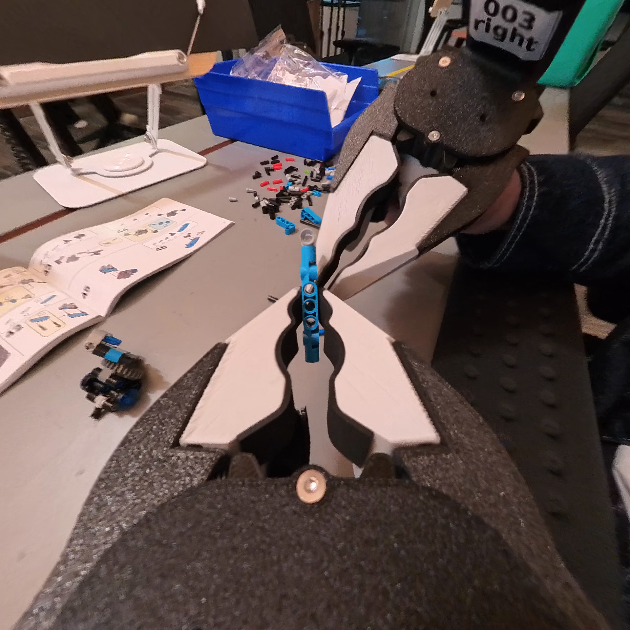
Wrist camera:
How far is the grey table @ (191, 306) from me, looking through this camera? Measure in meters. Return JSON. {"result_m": 0.256}
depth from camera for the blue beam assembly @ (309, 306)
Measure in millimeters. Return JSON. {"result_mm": 128}
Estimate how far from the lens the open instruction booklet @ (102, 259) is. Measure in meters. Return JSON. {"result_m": 0.274}
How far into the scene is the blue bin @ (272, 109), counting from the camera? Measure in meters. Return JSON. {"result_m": 0.445}
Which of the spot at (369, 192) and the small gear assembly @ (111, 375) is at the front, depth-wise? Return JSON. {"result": "spot at (369, 192)"}
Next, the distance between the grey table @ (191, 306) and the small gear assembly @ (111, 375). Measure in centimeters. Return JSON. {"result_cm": 8.9}
